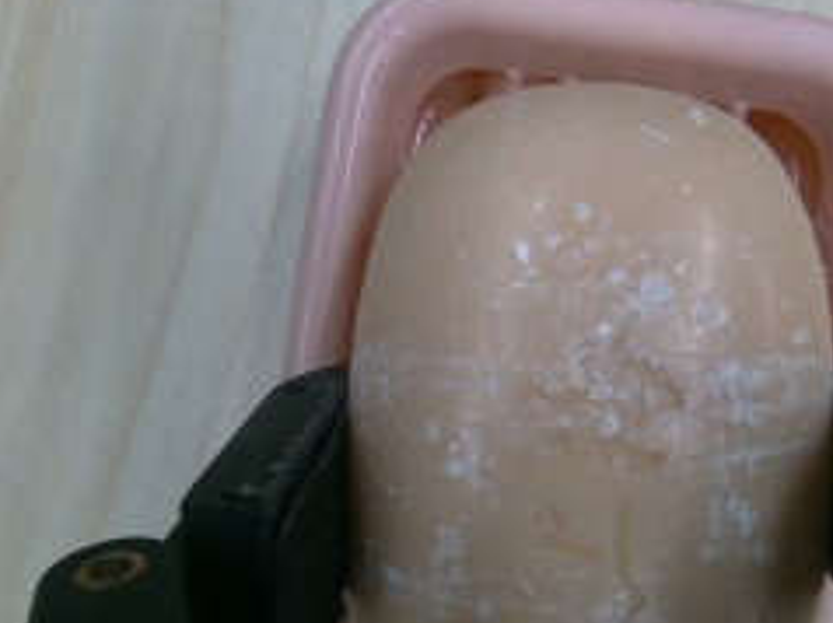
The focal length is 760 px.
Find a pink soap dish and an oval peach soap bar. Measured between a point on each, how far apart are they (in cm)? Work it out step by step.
Pink soap dish: at (474, 33), depth ≈ 11.0 cm
Oval peach soap bar: at (593, 362), depth ≈ 7.5 cm
Gap in the image plane ≈ 5.0 cm
Depth gap = 11.0 - 7.5 = 3.5 cm
Total distance = sqrt(gap in the image plane^2 + depth gap^2) = sqrt(5.0^2 + 3.5^2) = 6.1 cm
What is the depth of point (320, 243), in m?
0.109
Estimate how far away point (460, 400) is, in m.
0.076
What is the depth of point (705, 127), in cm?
8.2
